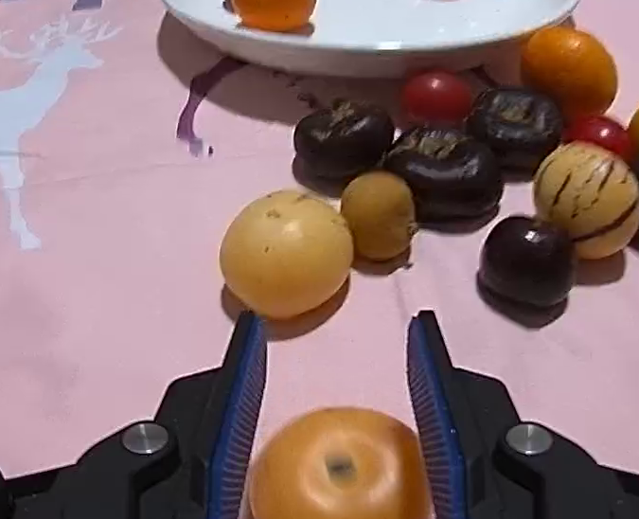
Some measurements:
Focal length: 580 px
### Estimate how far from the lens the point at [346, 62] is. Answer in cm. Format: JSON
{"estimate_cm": 24.6}

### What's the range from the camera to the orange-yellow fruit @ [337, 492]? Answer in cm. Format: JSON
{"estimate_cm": 11.6}

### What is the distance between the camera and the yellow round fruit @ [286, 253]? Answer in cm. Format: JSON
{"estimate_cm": 17.6}

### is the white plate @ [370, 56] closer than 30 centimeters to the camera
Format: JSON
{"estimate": true}

